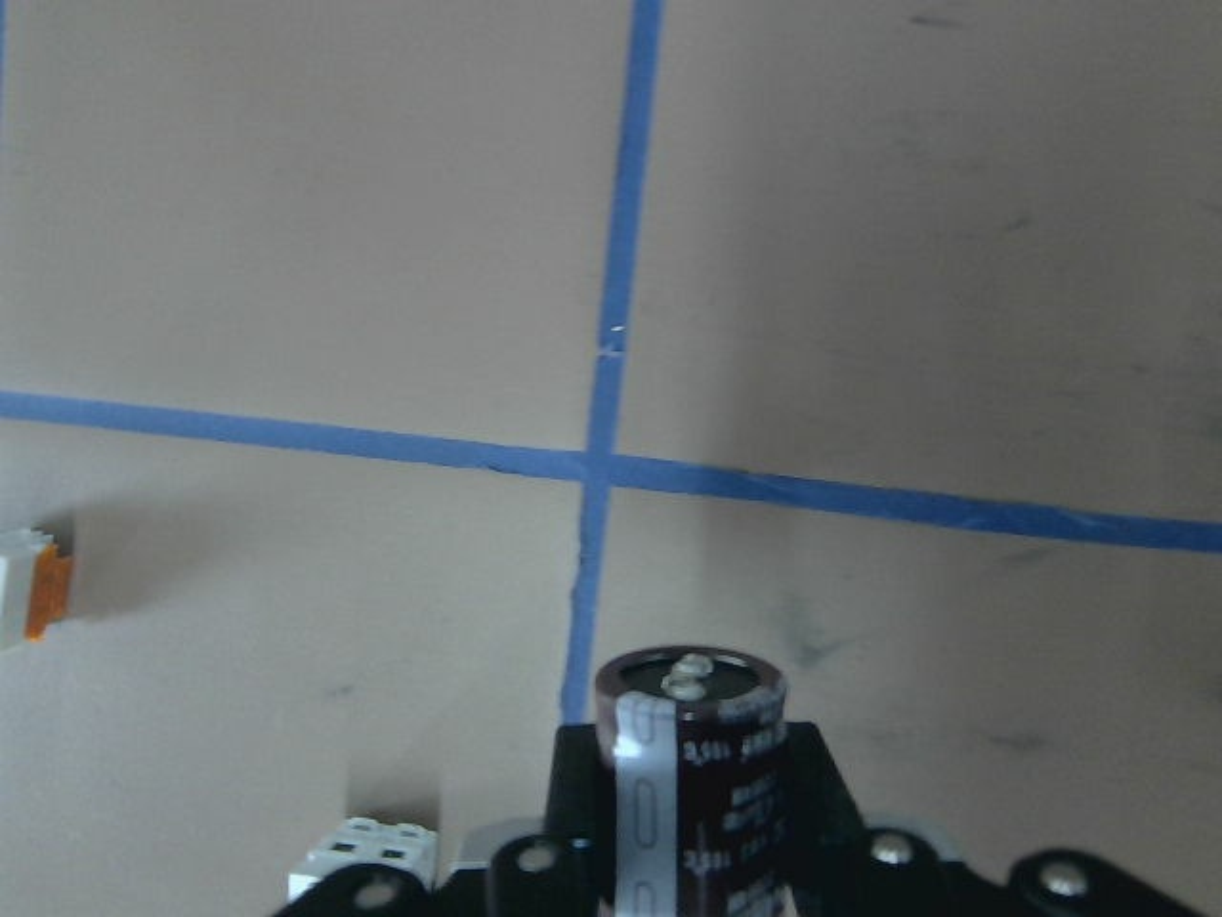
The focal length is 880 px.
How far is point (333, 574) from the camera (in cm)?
31.9
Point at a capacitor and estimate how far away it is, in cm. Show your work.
Pixel: (690, 725)
Endpoints: (613, 781), (779, 781)
Span in pixels = 779 - 613 = 166 px
True span ≈ 2.5 cm
Depth = focal length · true span / span in pixels = 880 · 2.5 / 166 = 13.3 cm
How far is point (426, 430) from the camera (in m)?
0.31
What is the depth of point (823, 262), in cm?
29.3
